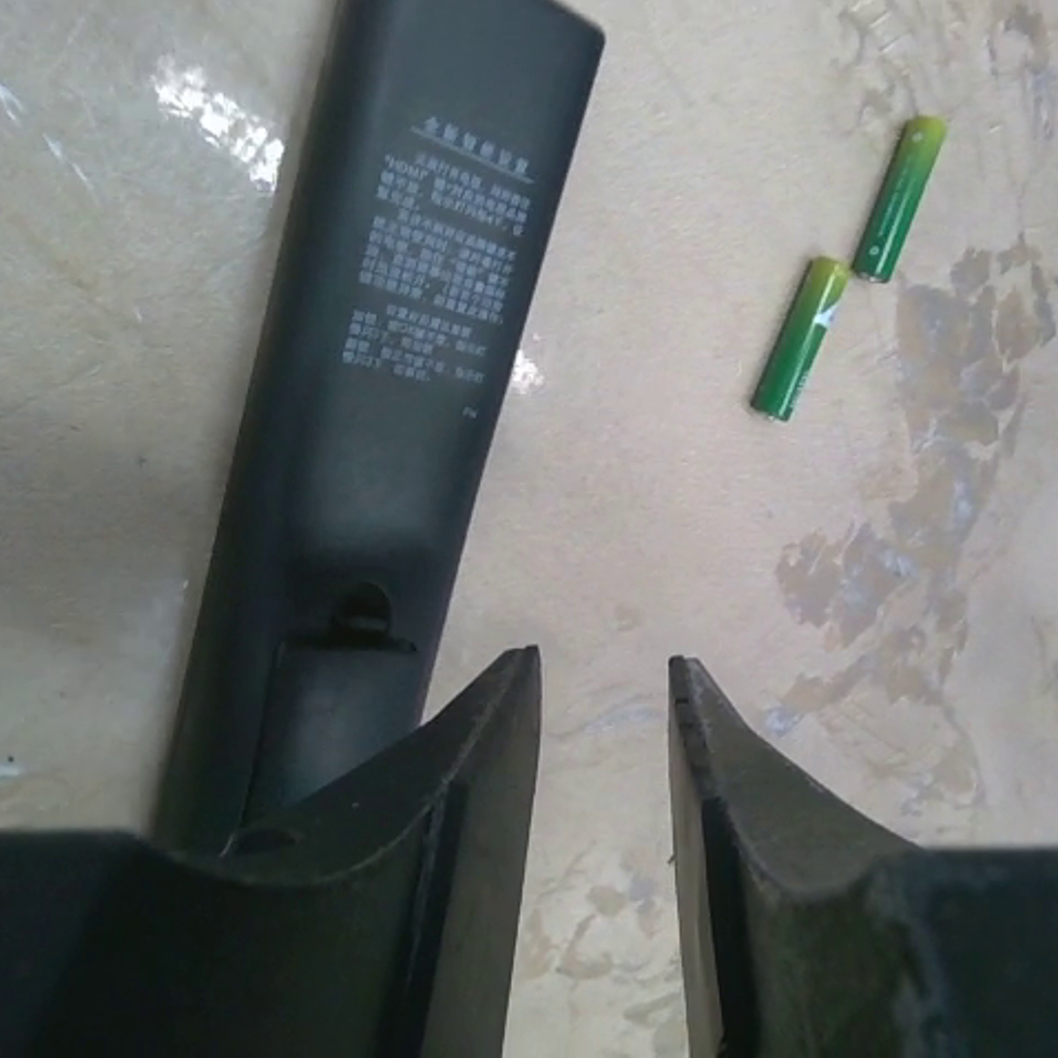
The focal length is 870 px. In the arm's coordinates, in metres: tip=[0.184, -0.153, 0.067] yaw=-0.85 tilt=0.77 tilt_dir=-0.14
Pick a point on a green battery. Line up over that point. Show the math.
Green battery: at (924, 133)
Spot straight below the gripper: (450, 563)
Gap right in the picture ≈ 0.137 m
Gap up in the picture ≈ 0.094 m
Picture right, in the arm's axes = (cos(yaw), sin(yaw)) = (cos(-0.85), sin(-0.85)) = (0.660, -0.751)
Picture up, in the arm's axes = (-sin(yaw), cos(yaw)) = (0.751, 0.660)
Move = gap right × picture right + gap up × picture up = 0.137 × (0.660, -0.751) + 0.094 × (0.751, 0.660) = (0.161, -0.041) m
New position = tip + move = (0.184, -0.153) + (0.161, -0.041) = (0.345, -0.194) m
Distance to move = √(0.161² + (-0.041)²) = 0.166 m
Lined up before the move (within 0.02 m)? 0.166 ≥ 0.02, so no
